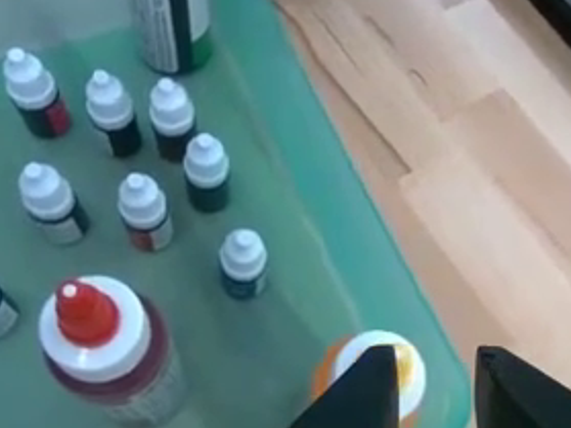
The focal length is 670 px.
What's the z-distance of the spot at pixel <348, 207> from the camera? 30.0 centimetres.
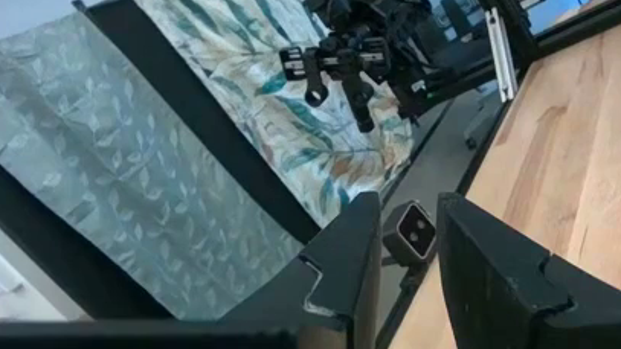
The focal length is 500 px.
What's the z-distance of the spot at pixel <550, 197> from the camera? 43.0 centimetres.
